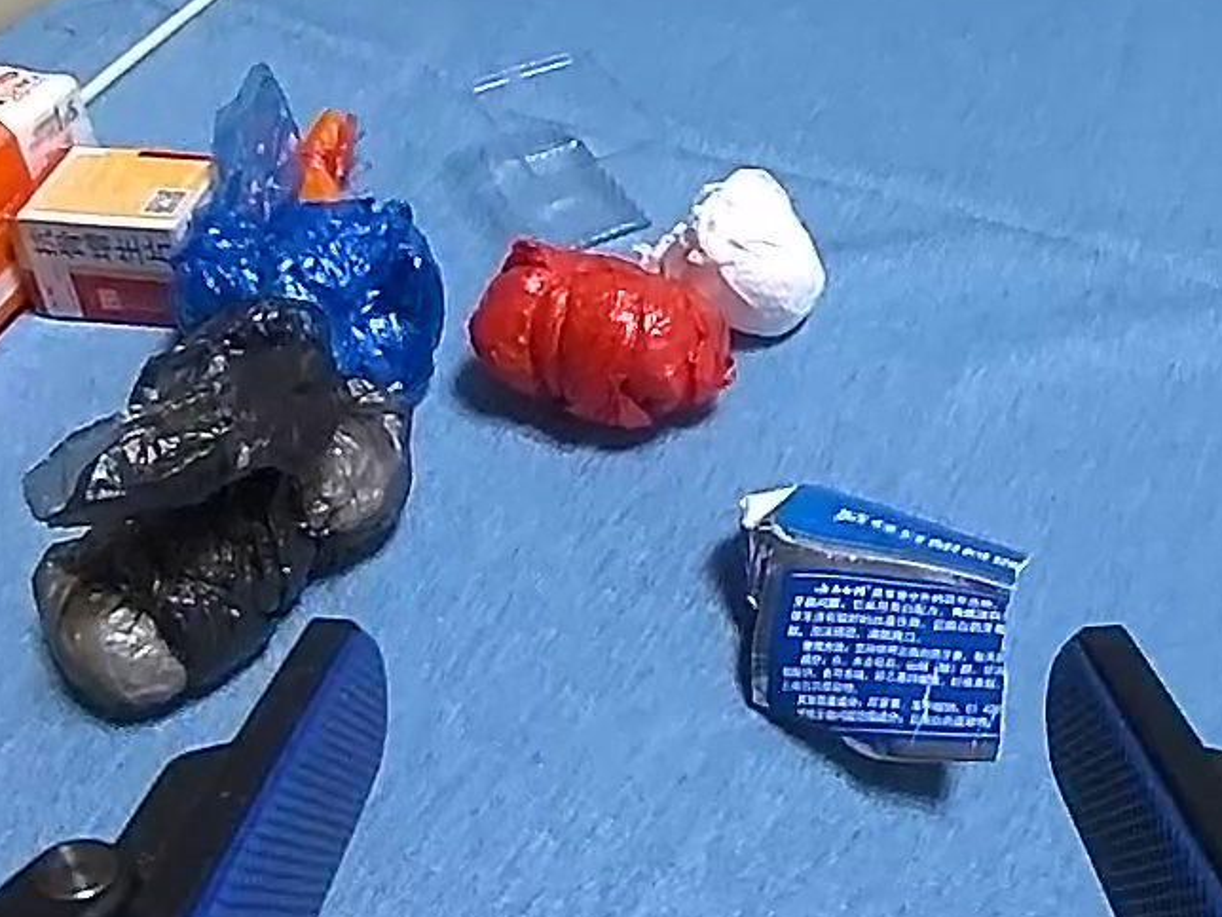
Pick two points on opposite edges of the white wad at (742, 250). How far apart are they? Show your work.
Physical span ≈ 5.4 cm
Edges: (694, 202), (808, 316)
Apparent span = √((808 − 694)² + (316 − 202)²) = 161 px
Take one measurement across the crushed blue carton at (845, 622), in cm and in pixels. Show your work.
Physical span ≈ 7.0 cm
Edges: (740, 609), (1006, 644)
Apparent span = √((1006 − 740)² + (644 − 609)²) = 268 px
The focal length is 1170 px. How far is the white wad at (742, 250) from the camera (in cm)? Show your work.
Distance from the camera = focal length × physical span / apparent span = 1170 × 5.4 / 161 = 39.2 cm
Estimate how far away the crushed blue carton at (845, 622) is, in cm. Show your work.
Distance from the camera = focal length × physical span / apparent span = 1170 × 7.0 / 268 = 30.6 cm
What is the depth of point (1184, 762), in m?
0.087
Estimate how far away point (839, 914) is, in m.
0.247
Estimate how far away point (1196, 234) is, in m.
0.449
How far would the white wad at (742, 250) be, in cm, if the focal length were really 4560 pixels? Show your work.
Distance from the camera = focal length × physical span / apparent span = 4560 × 5.4 / 161 = 152.9 cm
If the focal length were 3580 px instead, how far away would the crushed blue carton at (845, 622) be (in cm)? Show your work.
Distance from the camera = focal length × physical span / apparent span = 3580 × 7.0 / 268 = 93.5 cm
